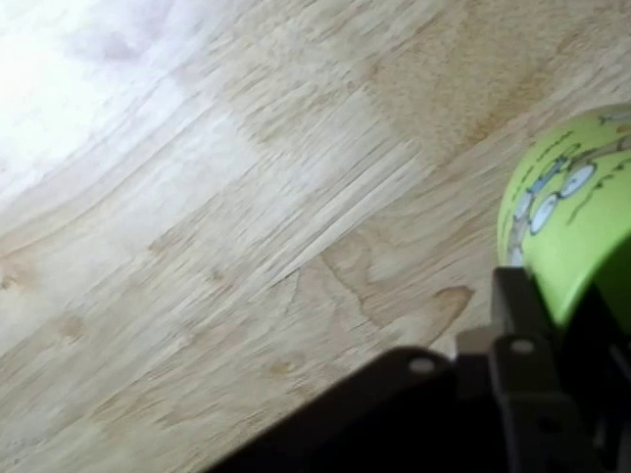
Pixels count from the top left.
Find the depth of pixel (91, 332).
37.3 centimetres

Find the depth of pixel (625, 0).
28.0 centimetres

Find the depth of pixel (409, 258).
33.8 centimetres

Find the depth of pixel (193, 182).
33.3 centimetres

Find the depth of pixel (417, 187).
32.3 centimetres

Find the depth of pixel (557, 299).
14.4 centimetres

